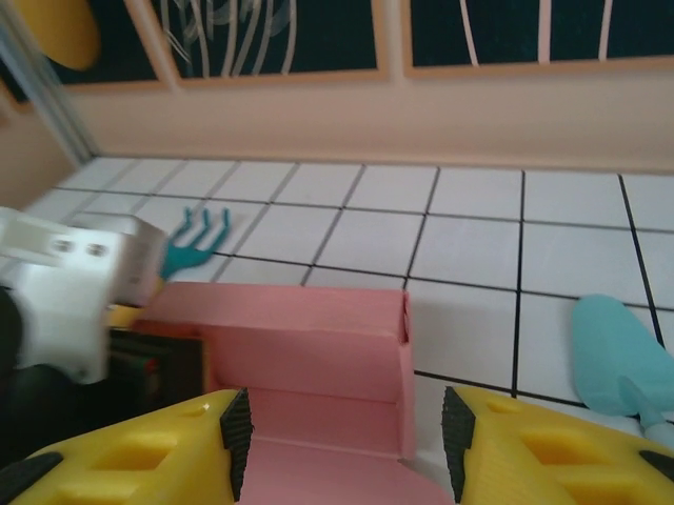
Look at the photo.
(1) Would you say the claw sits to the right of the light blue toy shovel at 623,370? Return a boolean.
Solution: False
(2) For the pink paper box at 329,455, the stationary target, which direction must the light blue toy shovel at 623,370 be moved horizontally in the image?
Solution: left
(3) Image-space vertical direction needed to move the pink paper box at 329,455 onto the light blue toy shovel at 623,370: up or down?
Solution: up
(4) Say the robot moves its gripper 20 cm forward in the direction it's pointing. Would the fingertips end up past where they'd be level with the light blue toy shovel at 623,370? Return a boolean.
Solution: True
